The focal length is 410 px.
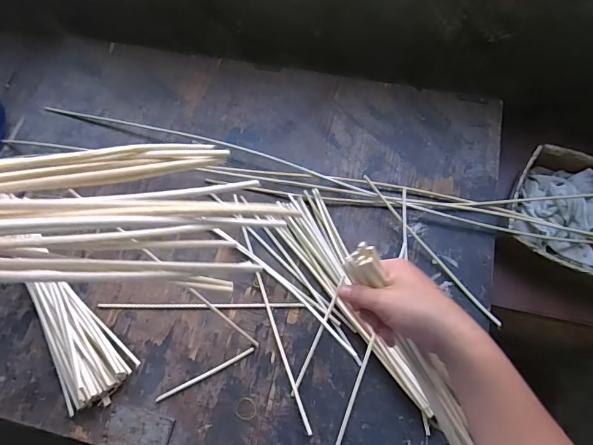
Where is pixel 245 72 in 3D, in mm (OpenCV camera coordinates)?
(-126, -375, 1027)

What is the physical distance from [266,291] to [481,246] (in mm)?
446

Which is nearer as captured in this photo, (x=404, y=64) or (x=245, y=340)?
(x=245, y=340)

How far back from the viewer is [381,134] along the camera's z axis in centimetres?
95.6

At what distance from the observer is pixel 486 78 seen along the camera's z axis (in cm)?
105.8

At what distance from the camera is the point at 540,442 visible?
1.104 ft

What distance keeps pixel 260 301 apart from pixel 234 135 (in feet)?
1.326

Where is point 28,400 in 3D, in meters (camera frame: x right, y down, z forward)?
(-0.505, 0.335, 0.773)

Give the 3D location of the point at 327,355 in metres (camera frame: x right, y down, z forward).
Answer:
(0.059, 0.253, 0.783)

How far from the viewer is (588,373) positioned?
1203 millimetres

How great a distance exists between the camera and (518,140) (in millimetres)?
1138

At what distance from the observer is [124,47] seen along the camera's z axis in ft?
3.588

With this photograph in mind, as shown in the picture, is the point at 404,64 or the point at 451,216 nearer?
the point at 451,216

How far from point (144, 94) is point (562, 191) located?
3.273ft

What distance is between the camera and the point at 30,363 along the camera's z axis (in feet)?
2.629

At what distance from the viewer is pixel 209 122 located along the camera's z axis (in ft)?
3.259

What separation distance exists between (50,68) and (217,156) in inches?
36.11

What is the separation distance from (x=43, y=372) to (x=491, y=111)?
1.096 metres

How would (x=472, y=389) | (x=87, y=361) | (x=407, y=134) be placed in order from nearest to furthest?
(x=472, y=389), (x=87, y=361), (x=407, y=134)

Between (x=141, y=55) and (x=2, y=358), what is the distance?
78.4 cm

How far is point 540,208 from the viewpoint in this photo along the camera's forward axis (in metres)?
0.889

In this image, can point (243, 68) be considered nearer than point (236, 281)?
No

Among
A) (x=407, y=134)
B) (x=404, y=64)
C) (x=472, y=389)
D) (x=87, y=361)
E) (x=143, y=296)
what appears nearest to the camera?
(x=472, y=389)
